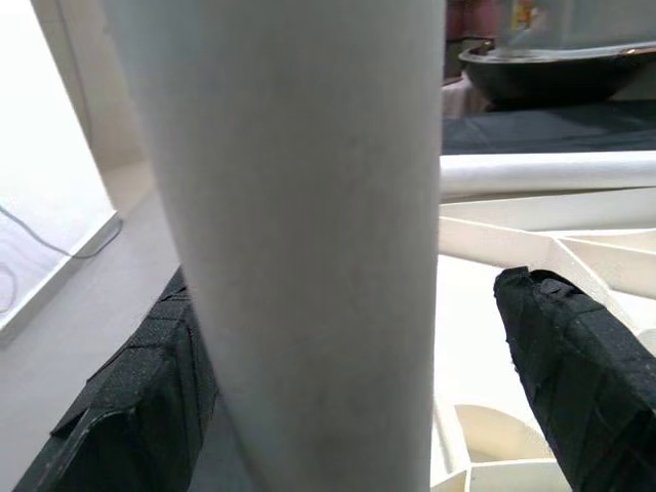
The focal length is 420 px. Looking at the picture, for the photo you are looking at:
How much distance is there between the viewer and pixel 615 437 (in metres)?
0.063

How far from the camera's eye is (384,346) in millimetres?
61

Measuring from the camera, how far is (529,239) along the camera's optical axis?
30.4cm

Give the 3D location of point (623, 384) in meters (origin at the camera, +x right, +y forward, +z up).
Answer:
(0.044, 0.061, -0.021)

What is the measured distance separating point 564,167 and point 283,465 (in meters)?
0.357

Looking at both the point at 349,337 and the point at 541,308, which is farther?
the point at 541,308

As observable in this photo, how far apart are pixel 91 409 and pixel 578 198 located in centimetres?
36.4

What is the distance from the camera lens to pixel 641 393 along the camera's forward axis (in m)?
0.060

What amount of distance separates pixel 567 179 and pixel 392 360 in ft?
1.116

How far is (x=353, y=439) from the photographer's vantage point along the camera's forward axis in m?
0.067

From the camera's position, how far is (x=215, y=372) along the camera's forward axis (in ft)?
0.215

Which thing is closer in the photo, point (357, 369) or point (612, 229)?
point (357, 369)

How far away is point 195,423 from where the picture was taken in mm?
77

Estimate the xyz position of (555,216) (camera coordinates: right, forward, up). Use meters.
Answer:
(0.181, 0.332, 0.019)

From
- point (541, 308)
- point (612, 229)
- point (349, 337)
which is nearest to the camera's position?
point (349, 337)

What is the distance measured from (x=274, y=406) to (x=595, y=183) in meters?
0.359

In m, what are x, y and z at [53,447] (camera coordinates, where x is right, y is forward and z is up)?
(-0.038, 0.056, -0.028)

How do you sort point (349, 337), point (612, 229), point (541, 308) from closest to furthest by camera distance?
point (349, 337) → point (541, 308) → point (612, 229)

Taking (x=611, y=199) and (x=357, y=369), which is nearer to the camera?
(x=357, y=369)

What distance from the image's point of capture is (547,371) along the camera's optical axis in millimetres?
78

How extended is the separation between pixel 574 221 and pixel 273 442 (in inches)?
13.16

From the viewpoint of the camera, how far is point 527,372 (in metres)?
0.086
